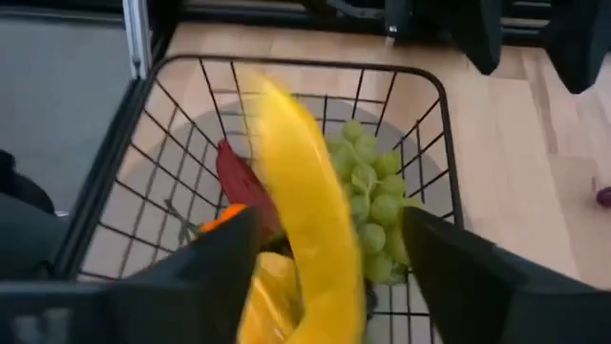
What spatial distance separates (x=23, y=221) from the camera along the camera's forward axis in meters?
0.30

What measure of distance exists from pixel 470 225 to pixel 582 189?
0.436ft

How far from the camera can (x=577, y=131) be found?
352 millimetres

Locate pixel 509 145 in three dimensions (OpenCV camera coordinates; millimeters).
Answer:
(231, -30, 345)

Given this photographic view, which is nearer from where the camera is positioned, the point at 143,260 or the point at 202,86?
the point at 143,260

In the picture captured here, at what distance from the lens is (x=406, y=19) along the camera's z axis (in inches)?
15.82

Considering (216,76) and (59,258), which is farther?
(216,76)

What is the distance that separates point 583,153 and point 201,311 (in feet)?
1.43

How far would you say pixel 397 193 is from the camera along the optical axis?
203 mm

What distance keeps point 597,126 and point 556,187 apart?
0.11 meters

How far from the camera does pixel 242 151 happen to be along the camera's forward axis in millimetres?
346

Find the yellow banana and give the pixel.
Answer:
(297, 192)

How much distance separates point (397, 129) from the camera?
1.169 ft

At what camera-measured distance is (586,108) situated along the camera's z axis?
1.202 feet

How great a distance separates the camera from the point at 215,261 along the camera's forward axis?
0.07m

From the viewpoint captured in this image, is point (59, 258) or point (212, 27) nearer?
point (59, 258)

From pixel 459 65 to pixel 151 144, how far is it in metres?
0.39

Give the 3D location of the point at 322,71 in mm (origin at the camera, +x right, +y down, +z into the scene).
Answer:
(24, -130, 398)
